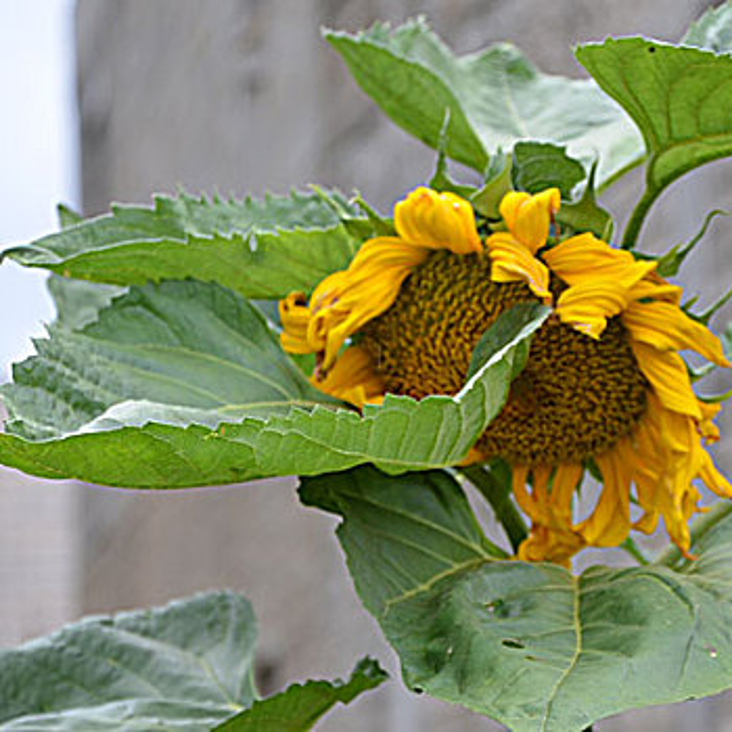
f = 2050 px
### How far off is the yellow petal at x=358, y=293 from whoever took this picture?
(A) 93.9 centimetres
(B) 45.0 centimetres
A

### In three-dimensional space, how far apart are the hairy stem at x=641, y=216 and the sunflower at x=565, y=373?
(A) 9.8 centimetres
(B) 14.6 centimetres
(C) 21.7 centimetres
A

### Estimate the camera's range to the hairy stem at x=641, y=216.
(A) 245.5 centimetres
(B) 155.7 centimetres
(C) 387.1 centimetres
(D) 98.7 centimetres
D

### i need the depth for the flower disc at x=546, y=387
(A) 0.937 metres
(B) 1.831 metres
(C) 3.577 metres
A

